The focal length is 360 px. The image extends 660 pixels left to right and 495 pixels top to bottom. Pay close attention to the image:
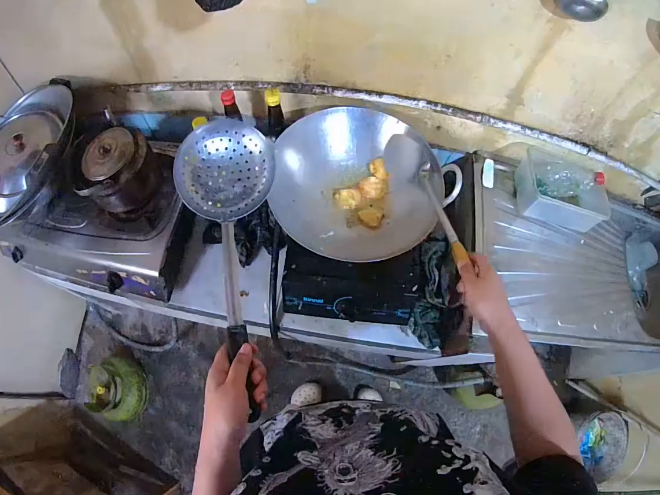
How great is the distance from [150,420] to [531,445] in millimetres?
1346

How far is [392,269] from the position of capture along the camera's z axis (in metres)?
0.73

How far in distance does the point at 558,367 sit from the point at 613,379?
1.017 ft

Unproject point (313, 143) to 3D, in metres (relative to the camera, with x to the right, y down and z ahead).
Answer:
(-0.034, -0.204, 0.681)

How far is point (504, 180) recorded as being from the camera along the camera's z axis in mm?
773

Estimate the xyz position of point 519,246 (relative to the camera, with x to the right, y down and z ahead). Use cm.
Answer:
(43.0, -0.8, 73.2)

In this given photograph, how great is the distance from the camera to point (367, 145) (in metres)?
0.73

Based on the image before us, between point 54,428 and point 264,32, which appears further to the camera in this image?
point 54,428

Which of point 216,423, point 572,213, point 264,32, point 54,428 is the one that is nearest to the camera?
point 216,423

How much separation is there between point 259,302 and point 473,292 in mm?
528

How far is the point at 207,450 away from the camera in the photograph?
32.7 centimetres

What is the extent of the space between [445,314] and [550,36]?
23.98 inches

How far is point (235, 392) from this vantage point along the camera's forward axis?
1.171 ft

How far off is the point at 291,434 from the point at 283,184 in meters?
0.46

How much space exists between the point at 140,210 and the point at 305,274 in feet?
1.38

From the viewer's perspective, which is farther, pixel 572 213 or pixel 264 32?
pixel 572 213

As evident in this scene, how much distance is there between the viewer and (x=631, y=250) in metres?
0.72

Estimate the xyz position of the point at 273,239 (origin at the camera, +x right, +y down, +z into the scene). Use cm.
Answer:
(-12.9, -1.9, 80.6)

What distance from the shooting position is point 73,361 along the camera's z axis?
1.22m

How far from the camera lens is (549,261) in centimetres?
72.2

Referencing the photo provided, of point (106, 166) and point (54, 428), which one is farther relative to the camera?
point (54, 428)

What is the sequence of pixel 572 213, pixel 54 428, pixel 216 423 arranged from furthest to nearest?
pixel 54 428, pixel 572 213, pixel 216 423

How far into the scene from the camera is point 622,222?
0.75 metres
